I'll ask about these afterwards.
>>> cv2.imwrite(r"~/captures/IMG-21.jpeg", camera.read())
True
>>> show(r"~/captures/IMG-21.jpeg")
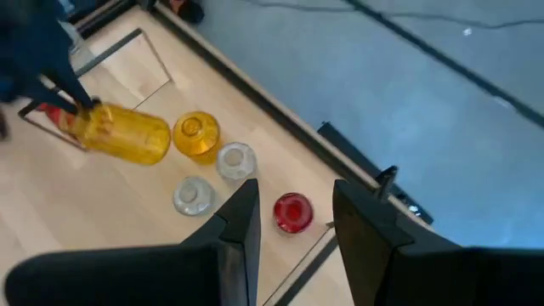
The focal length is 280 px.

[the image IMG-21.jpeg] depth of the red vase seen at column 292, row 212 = 13 inches
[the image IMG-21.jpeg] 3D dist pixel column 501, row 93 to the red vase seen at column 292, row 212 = 71 inches
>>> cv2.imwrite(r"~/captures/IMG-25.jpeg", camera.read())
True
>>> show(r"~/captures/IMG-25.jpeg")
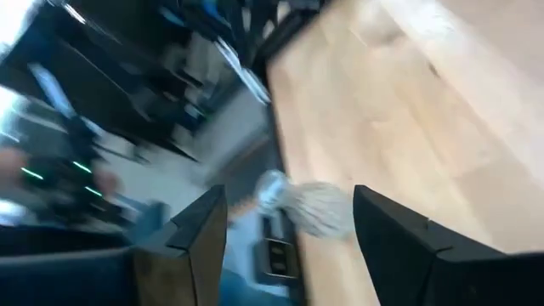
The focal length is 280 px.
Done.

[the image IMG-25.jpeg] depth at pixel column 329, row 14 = 21 inches
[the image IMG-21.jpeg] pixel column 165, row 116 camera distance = 20 inches
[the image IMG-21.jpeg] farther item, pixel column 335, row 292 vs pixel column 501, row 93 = pixel column 501, row 93
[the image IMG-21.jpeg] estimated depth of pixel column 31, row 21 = 7 inches
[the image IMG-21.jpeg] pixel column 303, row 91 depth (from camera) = 61 inches
